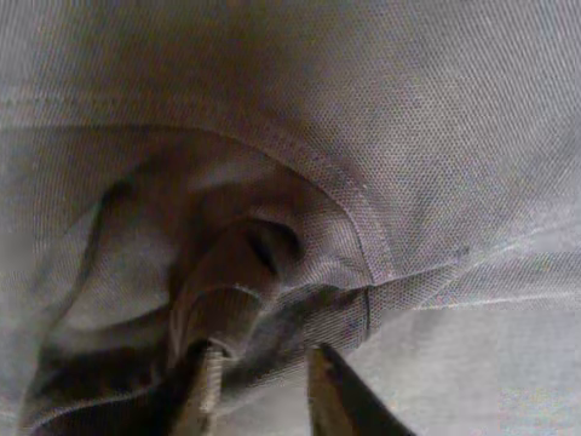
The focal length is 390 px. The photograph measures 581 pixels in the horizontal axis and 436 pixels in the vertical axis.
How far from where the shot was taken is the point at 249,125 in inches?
4.04

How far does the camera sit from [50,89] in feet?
0.300

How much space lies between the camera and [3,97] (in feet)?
0.293

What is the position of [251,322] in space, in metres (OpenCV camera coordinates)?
(-0.011, 0.028, 0.104)

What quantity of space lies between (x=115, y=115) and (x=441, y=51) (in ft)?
0.276

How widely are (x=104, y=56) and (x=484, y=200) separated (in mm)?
110

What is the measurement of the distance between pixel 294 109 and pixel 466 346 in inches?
4.49

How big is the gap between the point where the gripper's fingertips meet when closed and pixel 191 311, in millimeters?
23

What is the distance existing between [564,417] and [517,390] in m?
0.029

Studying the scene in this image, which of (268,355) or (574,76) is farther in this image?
(268,355)

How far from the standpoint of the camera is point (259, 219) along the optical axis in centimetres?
11.1

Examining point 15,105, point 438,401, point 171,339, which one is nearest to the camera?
point 15,105

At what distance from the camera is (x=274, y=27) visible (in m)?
0.094

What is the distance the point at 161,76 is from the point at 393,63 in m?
0.058

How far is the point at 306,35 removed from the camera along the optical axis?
9.5cm

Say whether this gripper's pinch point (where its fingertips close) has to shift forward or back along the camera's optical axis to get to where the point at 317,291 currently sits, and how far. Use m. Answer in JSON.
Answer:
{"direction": "forward", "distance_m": 0.032}

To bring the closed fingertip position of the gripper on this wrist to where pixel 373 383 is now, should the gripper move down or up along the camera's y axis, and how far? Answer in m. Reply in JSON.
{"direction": "down", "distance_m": 0.034}

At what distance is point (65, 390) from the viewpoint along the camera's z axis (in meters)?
0.129

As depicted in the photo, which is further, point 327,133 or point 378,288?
point 378,288

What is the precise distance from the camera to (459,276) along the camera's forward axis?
0.423 ft

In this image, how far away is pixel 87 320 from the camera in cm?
12.4

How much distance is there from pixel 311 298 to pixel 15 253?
91 millimetres

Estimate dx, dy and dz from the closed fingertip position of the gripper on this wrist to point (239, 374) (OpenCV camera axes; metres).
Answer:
(-0.012, 0.022, 0.044)

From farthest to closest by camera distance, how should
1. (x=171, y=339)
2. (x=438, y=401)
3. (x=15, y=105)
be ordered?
(x=438, y=401) > (x=171, y=339) > (x=15, y=105)

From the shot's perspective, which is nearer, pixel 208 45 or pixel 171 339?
pixel 208 45

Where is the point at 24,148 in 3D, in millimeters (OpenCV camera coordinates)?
(-69, -18, 97)

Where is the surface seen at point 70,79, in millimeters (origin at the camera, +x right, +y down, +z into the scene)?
(-53, -34, 92)
